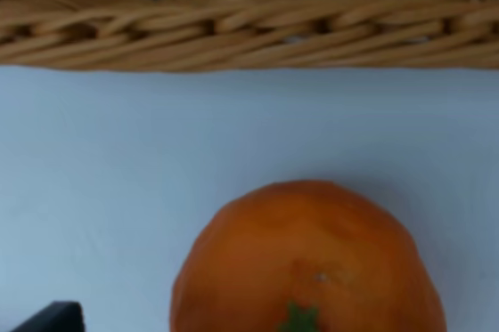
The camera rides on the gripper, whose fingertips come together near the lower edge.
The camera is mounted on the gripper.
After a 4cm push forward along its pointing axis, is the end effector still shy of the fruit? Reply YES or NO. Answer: NO
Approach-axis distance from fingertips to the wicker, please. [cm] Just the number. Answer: 4.6
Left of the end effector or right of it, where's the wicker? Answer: left
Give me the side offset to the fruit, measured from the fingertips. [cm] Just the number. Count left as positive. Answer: -0.4
